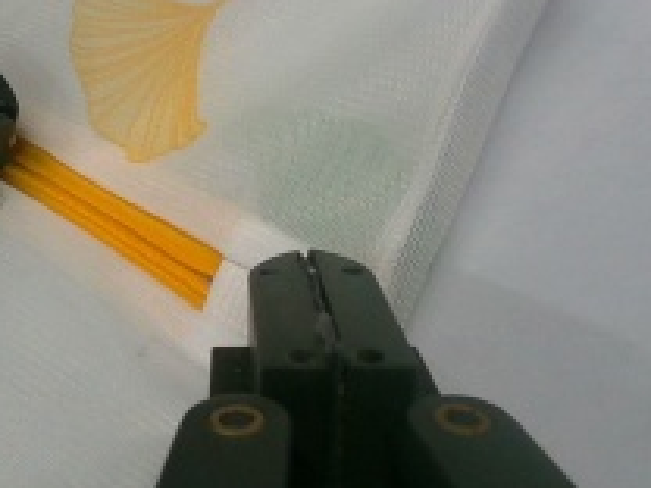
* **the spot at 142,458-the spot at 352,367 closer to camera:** spot at 352,367
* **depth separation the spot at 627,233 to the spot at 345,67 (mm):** 28
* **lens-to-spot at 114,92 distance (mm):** 152
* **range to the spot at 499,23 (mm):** 129
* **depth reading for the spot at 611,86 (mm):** 118
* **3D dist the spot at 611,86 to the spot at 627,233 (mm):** 26
